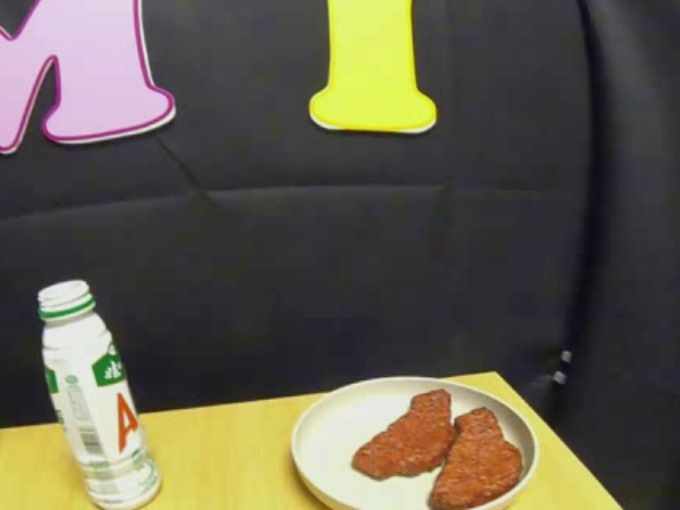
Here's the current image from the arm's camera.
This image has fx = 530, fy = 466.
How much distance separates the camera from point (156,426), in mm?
about 479 millimetres
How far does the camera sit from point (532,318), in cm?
about 76.3 centimetres
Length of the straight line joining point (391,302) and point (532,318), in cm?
about 24.9 centimetres
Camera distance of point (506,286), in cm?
about 73.6 centimetres
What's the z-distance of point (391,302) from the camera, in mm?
about 682 millimetres
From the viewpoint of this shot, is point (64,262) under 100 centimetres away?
yes
